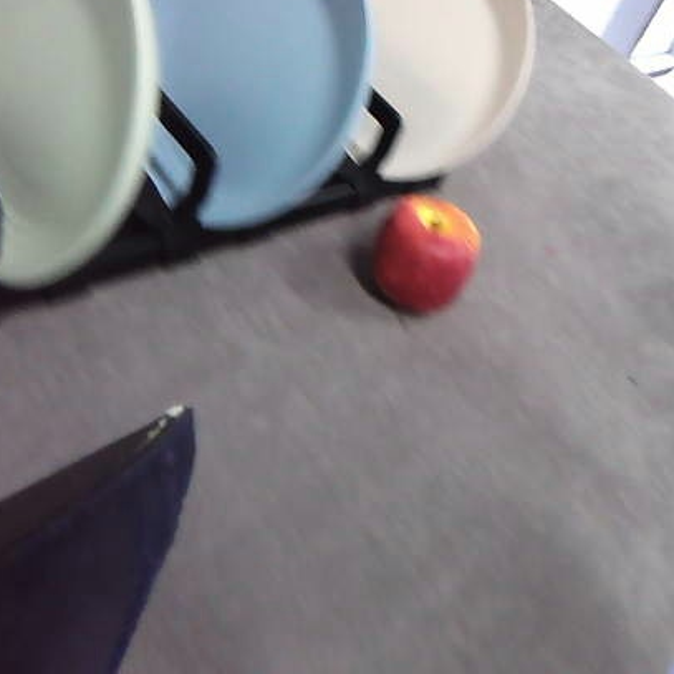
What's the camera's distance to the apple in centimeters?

Maybe 47.6 centimetres.

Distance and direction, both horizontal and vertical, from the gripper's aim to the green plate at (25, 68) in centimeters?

22.7 centimetres to the left and 3.5 centimetres up.

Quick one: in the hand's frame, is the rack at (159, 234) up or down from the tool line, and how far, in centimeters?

You'd move 6.2 centimetres down.

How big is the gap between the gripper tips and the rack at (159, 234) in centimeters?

Distance is 36.7 centimetres.

